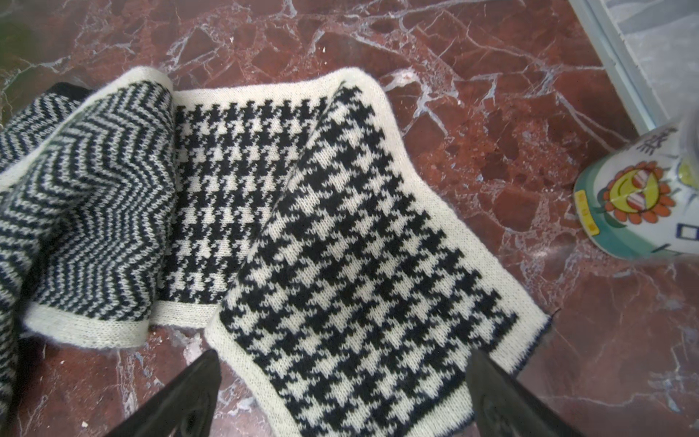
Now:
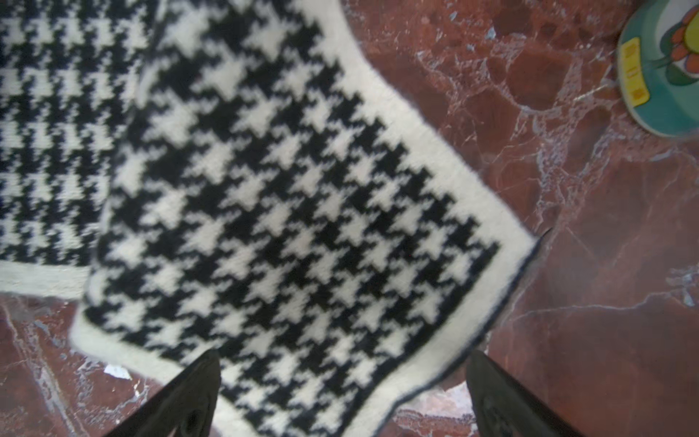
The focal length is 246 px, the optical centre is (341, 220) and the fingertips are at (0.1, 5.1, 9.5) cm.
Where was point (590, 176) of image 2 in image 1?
[565, 284]
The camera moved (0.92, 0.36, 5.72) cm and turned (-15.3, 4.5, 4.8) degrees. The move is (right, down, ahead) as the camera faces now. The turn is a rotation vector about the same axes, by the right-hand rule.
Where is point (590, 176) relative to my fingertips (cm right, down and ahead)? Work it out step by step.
Same point in image 1: (565, 284)
Lens distortion: small
With the camera's turn undone = (565, 284) rotated by (15.3, -4.5, -4.8) degrees = (529, 199)
Disparity in x = 529 - 590 = -61 px
Pixels from centre = 529 - 341 = 188 px
Depth = (focal length * move right - pixels from centre * move ahead) / disparity = (246 * 0.92 - 188 * 5.72) / (-61) = (226.32 - 1075.36) / (-61) = -849.04 / (-61) = 13.9 cm
Right of the camera ≈ 14.2 cm
Down from the camera ≈ -2.3 cm
Offset = (right, down, depth) - fingertips = (14.2, -2.3, 13.9) - (0.1, 5.1, 9.5) = (14.1, -7.4, 4.4) cm
Between the fingers? no
